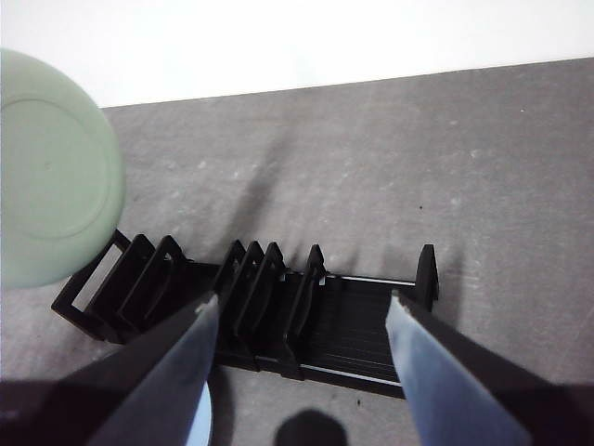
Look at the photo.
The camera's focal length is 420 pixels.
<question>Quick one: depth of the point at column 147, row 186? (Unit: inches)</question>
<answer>27.8 in, roughly.</answer>
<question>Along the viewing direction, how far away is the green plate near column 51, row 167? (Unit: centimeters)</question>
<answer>Maybe 34.8 cm.</answer>
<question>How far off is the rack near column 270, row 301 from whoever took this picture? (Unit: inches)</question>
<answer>Somewhere near 17.9 in.</answer>
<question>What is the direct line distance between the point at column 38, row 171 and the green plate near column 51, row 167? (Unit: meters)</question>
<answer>I'd say 0.011 m.</answer>
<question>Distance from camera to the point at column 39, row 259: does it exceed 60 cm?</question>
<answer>no</answer>
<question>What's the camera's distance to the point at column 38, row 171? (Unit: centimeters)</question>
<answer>Approximately 34.0 cm.</answer>
